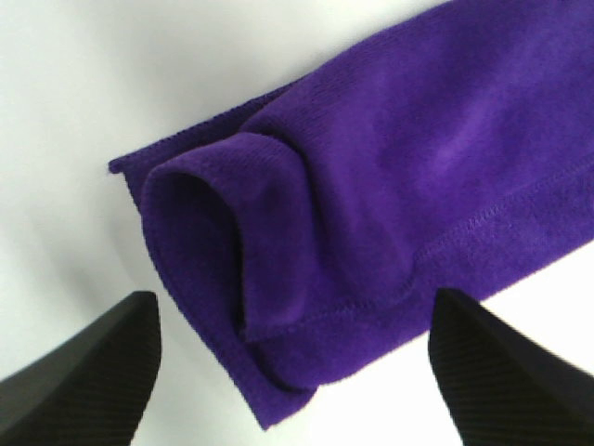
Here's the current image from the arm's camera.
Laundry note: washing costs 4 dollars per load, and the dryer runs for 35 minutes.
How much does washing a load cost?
Washing costs 4 dollars per load.
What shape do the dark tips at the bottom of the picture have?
They look rounded at their ends.
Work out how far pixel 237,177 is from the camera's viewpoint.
154 mm
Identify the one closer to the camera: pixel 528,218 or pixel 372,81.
pixel 372,81
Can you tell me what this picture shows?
A folded, rumpled purple cloth lies on a plain white surface, with two dark, blurry gripper tips at the bottom edge.
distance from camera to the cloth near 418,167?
188 mm
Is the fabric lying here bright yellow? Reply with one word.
No
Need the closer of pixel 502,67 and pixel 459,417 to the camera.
pixel 459,417
